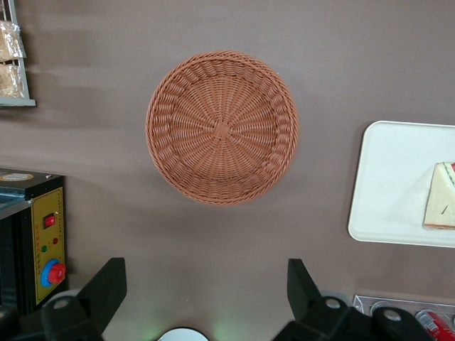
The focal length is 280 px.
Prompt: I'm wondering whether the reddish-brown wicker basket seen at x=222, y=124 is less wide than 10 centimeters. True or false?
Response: false

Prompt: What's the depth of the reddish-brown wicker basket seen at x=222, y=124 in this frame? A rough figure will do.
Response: about 57 centimeters

